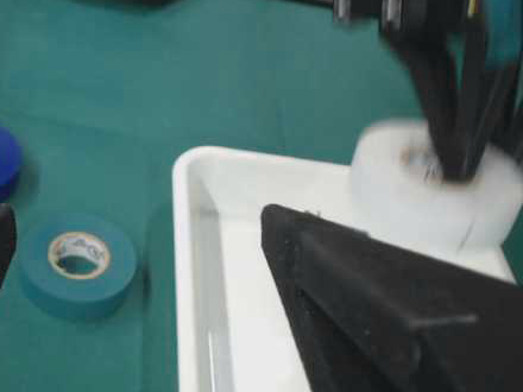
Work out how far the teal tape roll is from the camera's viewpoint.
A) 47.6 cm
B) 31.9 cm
A
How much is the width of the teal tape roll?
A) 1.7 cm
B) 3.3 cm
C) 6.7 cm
C
